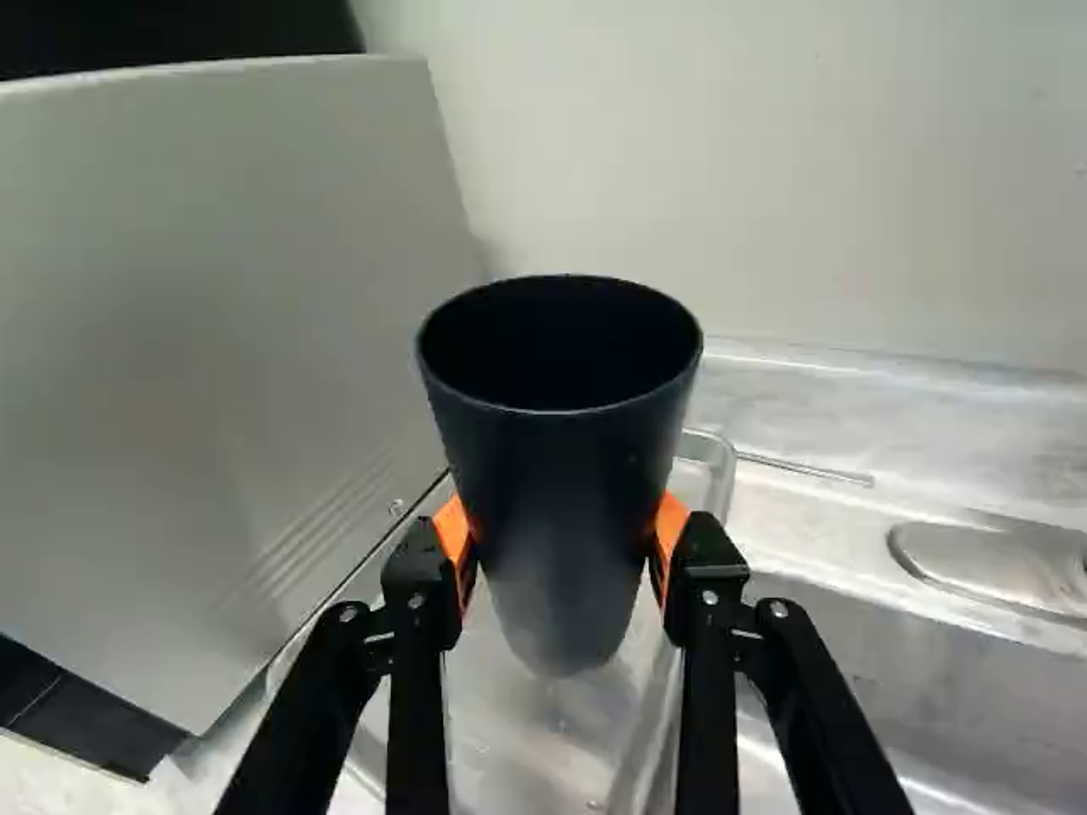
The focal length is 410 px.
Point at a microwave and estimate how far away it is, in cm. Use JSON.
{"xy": [219, 325], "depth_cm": 20.2}
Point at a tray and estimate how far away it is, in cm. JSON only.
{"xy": [510, 730], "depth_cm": 23.4}
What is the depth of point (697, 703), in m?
0.095
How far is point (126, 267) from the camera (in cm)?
16.7
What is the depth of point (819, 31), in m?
0.234
